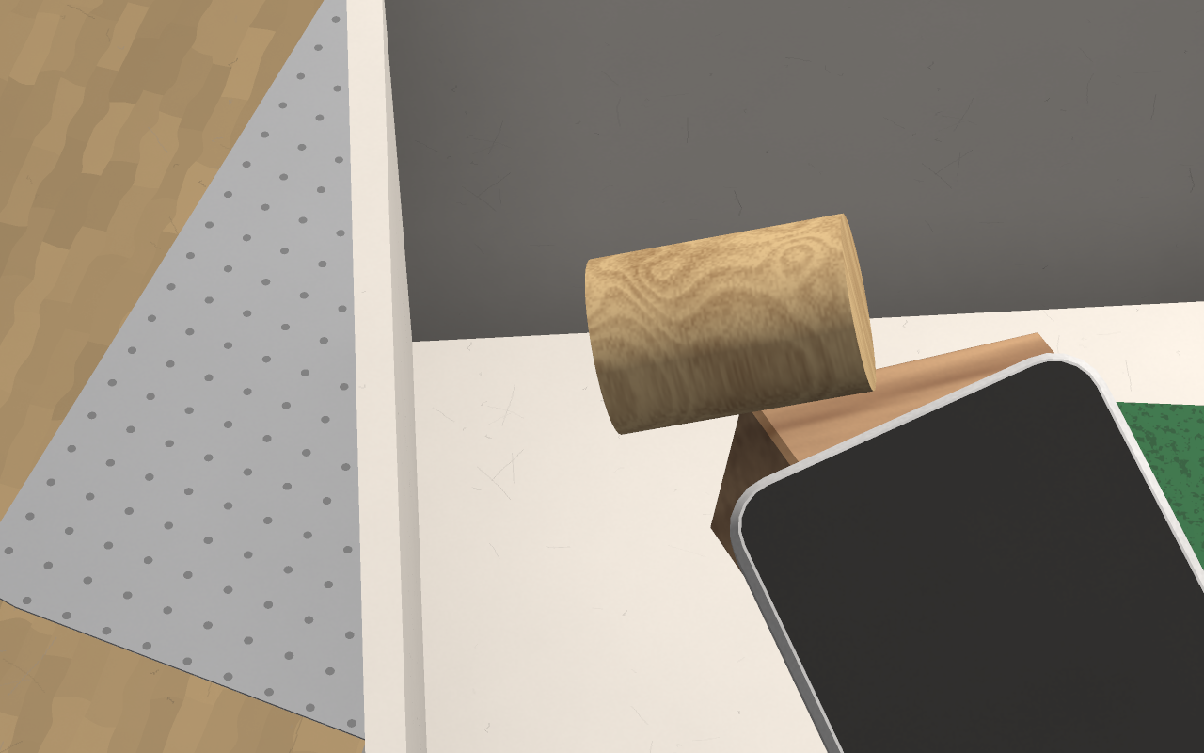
The cylinder at (730, 325) less wide than 0.049 meters? Answer yes or no.
Answer: yes
how big is the cylinder at (730, 325) lengthwise
Answer: I'd put the cylinder at (730, 325) at 0.049 meters.
camera to the cylinder at (730, 325) distance pls
Answer: It's about 0.618 meters away.
